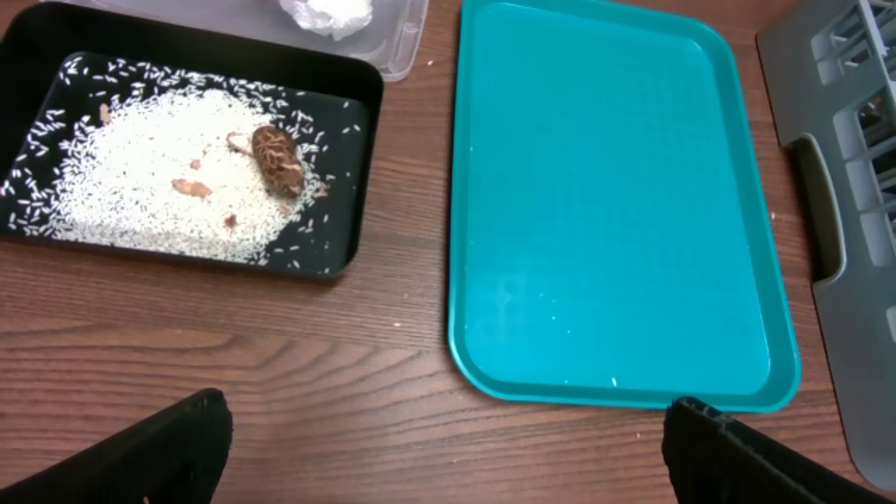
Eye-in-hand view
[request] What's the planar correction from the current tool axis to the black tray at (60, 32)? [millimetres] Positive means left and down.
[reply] [301, -72]
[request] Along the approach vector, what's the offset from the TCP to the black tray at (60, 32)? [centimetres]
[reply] 31.6
